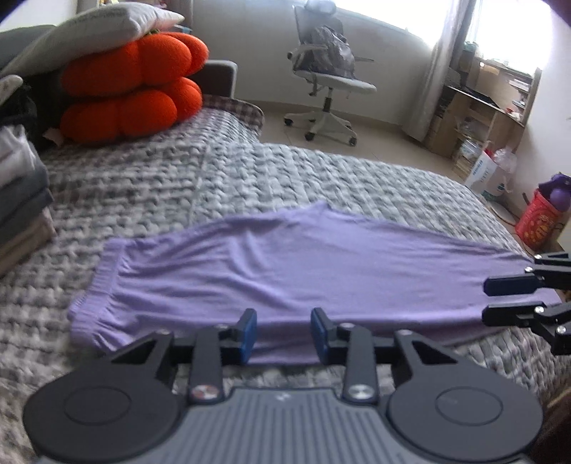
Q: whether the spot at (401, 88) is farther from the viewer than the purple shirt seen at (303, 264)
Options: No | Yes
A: Yes
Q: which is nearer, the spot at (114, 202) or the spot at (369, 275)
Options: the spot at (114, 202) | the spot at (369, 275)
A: the spot at (369, 275)
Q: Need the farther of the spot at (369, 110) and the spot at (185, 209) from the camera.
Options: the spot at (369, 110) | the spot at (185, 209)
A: the spot at (369, 110)
